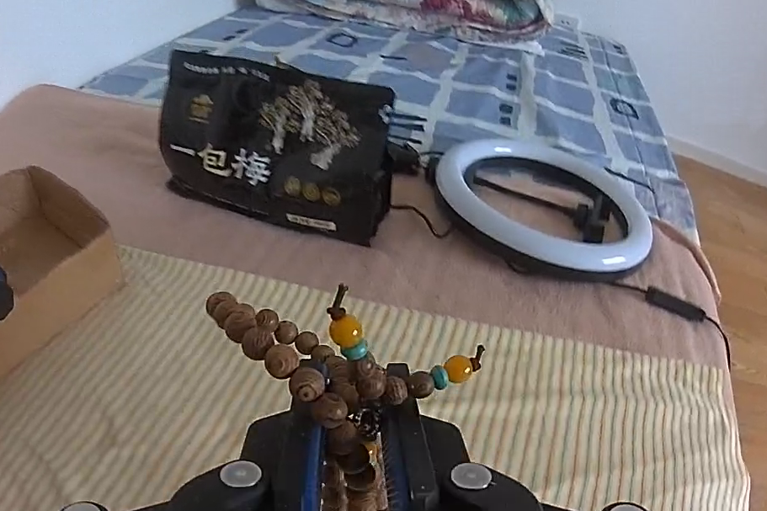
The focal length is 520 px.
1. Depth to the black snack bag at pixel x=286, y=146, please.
Maybe 47.0 centimetres.
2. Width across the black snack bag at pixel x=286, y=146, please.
Roughly 14.7 centimetres.
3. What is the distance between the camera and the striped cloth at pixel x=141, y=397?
Looks like 33.5 centimetres.
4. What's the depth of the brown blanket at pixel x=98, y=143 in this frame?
About 61.0 centimetres.
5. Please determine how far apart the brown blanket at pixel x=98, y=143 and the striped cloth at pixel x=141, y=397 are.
About 40.1 centimetres, straight-line.
